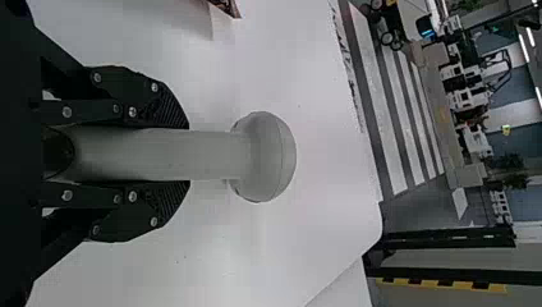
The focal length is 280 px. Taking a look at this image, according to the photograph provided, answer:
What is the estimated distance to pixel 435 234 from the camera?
226.0 cm

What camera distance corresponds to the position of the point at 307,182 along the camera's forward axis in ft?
1.200

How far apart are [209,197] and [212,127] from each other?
67mm

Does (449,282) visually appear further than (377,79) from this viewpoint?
No

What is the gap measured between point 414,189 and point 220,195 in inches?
149.29

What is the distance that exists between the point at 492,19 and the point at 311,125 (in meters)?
6.610

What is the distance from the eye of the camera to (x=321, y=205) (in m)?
0.380

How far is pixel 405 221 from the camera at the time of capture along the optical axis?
300.8 centimetres

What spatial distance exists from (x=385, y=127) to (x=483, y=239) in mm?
1693

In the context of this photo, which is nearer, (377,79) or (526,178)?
(377,79)

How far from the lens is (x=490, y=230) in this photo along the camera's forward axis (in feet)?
6.698

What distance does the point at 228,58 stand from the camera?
0.303 m

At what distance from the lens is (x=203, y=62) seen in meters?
0.275

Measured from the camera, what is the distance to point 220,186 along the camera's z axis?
265 millimetres

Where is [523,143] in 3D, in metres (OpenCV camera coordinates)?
(10.257, -0.346, 11.380)

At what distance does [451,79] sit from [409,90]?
14.311 feet

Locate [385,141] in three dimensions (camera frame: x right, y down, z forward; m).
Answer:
(1.218, -0.121, 3.068)

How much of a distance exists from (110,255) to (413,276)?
1.385m

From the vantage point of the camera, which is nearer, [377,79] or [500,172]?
[377,79]

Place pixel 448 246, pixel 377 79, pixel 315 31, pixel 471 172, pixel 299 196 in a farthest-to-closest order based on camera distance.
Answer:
pixel 471 172 → pixel 377 79 → pixel 448 246 → pixel 315 31 → pixel 299 196

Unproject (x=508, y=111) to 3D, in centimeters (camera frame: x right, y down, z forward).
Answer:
(993.5, -172.4, 1174.3)

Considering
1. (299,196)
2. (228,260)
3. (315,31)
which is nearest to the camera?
(228,260)

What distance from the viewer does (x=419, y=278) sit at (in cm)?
123.7
